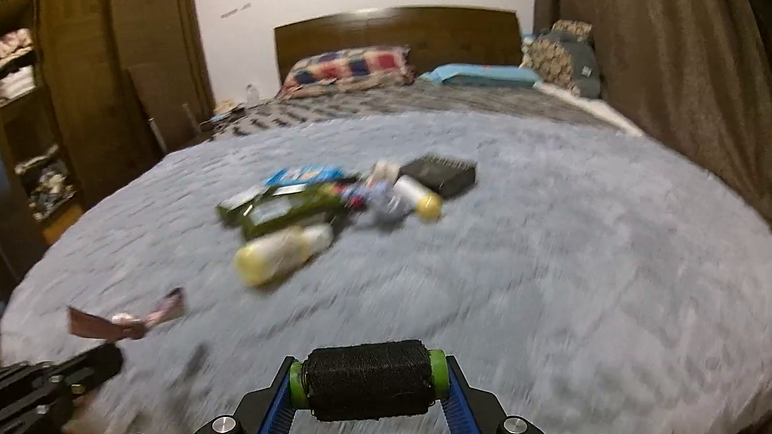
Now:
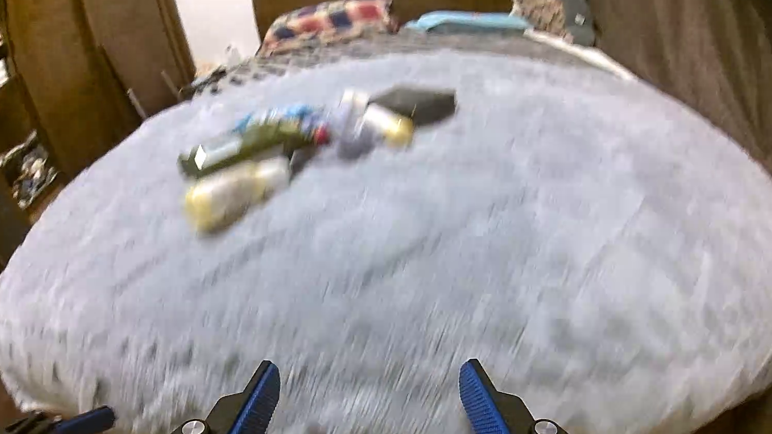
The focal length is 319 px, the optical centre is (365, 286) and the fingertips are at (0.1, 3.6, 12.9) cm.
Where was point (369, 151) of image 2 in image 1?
[402, 220]
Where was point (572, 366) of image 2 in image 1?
[570, 413]
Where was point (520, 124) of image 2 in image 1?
[533, 197]
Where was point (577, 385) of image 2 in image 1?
[574, 427]
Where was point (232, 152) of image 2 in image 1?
[282, 215]
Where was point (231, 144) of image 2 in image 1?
[281, 209]
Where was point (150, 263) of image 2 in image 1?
[197, 308]
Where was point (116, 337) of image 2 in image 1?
[163, 374]
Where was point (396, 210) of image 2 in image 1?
[431, 283]
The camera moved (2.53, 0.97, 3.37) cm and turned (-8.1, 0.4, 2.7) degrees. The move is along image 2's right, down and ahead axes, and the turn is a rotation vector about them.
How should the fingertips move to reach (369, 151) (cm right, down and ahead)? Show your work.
Match in image 1: (402, 220)
Lens distortion: small
Corrected for the turn = (402, 220) rotated by (8.1, -0.4, -2.7) degrees = (397, 170)
Parallax in x = 397 - 369 = 28 px
Pixels from centre = 397 - 365 = 32 px
Depth = (focal length * move right - pixels from centre * move ahead) / parallax = (319 * 2.53 - 32 * 3.37) / 28 = (807.07 - 107.84) / 28 = 699.23 / 28 = 25.0 cm
Right of the camera ≈ 0.4 cm
Down from the camera ≈ -11.3 cm
Offset = (right, down, depth) - fingertips = (0.4, -11.3, 25.0) - (0.1, 3.6, 12.9) = (0.3, -14.9, 12.1) cm
Would closing now pinch that exact spot? no
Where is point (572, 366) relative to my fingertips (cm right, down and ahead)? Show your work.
Match in image 1: (570, 413)
Lens distortion: too large to triangulate
Depth ≈ 11.5 cm
Right of the camera ≈ 9.1 cm
Down from the camera ≈ 3.5 cm
Offset = (right, down, depth) - fingertips = (9.1, 3.5, 11.5) - (0.1, 3.6, 12.9) = (9.0, -0.1, -1.4) cm
Would closing now pinch that exact spot? no
